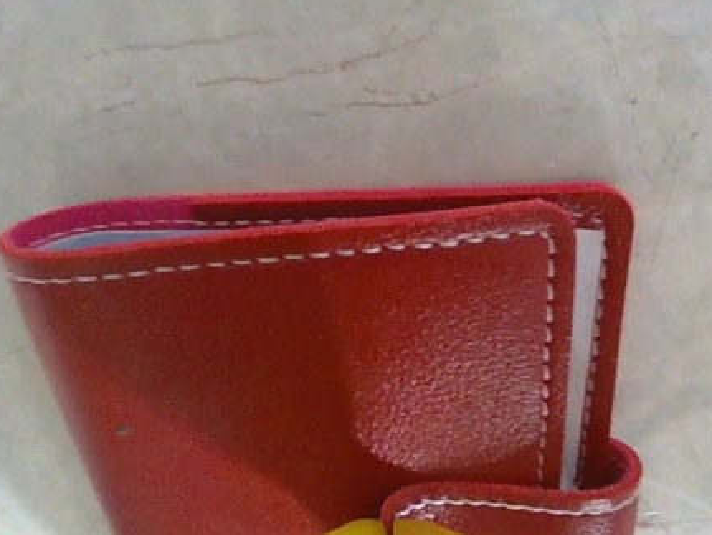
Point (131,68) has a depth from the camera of 8.4 centimetres.
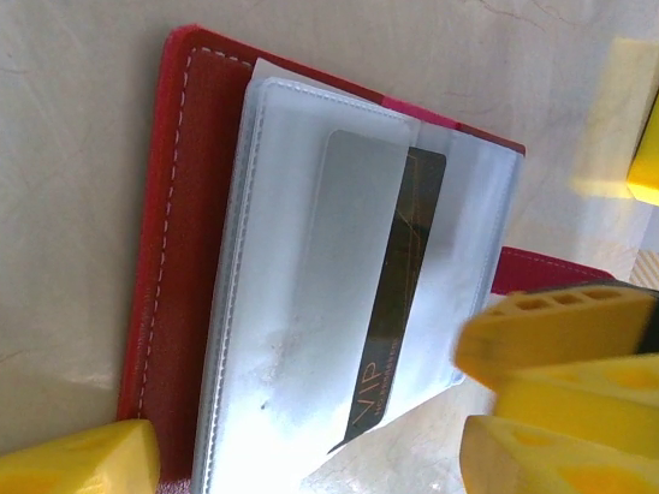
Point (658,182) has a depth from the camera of 38.4 centimetres.
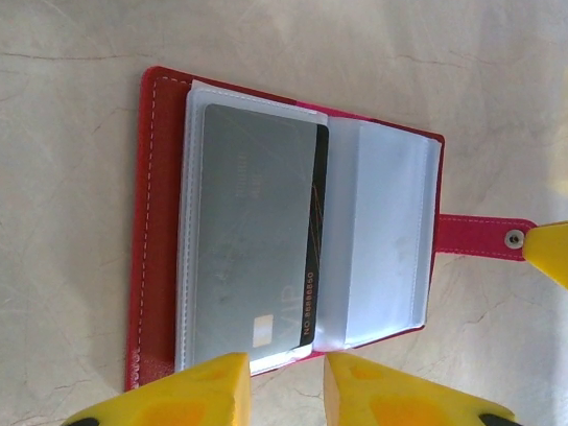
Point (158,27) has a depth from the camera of 12.3 centimetres.
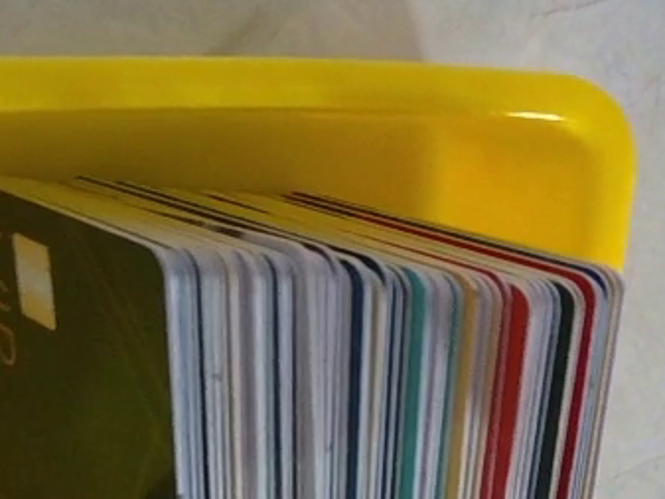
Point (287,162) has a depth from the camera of 11.8 centimetres.
